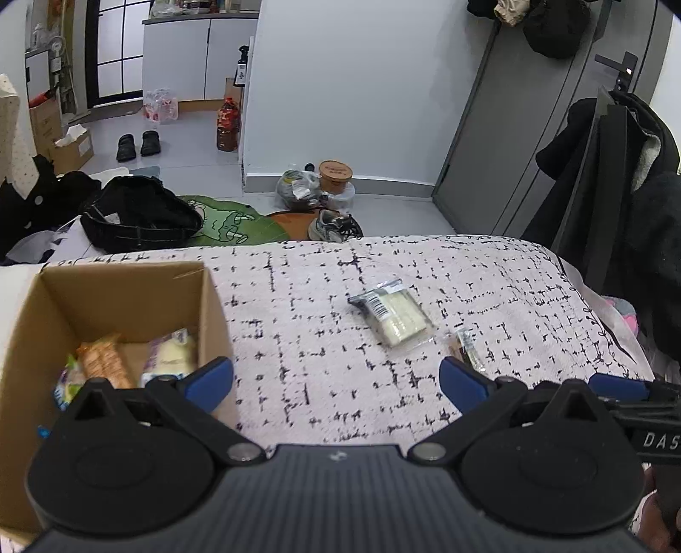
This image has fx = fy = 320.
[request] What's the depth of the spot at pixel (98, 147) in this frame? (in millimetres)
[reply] It's roughly 1411 millimetres from the lens.
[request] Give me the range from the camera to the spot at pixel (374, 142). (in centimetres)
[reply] The spot at pixel (374, 142) sits about 128.9 centimetres away.
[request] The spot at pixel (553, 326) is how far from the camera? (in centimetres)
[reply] Close to 35.9 centimetres.
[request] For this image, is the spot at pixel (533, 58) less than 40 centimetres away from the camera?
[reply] No
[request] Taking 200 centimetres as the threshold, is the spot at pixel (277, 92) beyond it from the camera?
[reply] No
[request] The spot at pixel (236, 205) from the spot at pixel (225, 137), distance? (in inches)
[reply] Approximately 20.9 inches.
